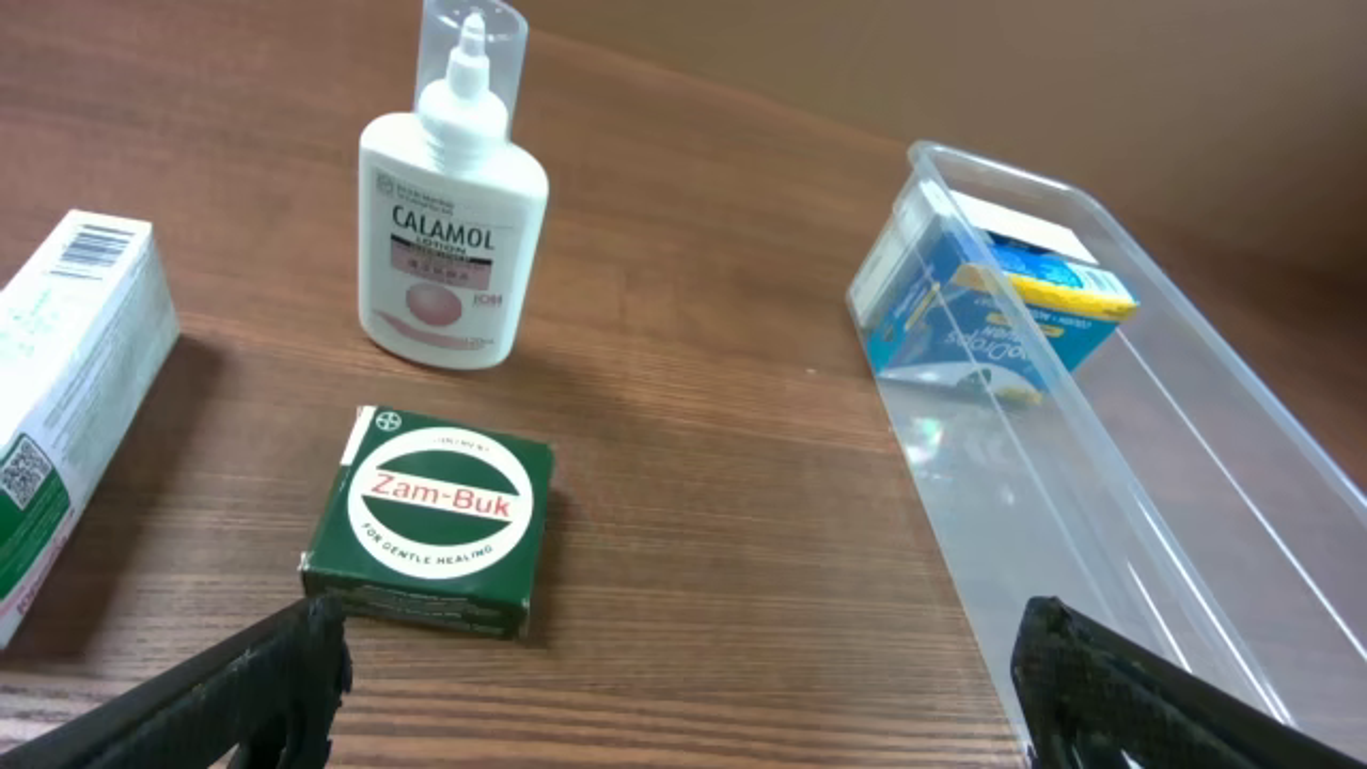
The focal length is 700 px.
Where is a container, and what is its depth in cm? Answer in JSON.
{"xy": [1141, 498], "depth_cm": 21.8}
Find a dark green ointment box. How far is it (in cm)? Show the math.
Location: (423, 547)
Edges: (330, 500), (538, 547)
Size in the image = √((538 − 330)² + (547 − 500)²) = 213 px
Real size ≈ 6.4 cm
Depth = focal length × real size / size in the image = 700 × 6.4 / 213 = 21.0 cm
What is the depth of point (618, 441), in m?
0.292
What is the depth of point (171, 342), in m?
0.251
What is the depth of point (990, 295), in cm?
29.7
